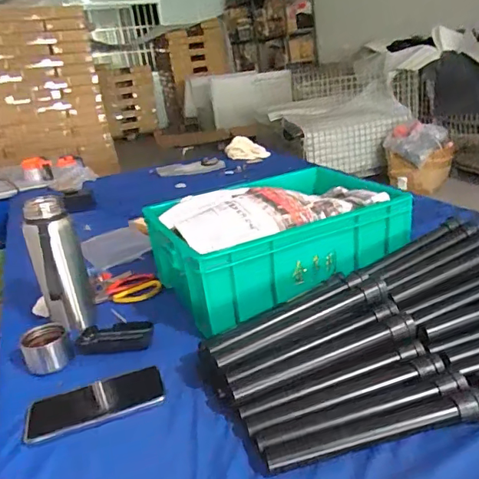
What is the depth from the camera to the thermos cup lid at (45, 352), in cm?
67.3
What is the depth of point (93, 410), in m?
0.594
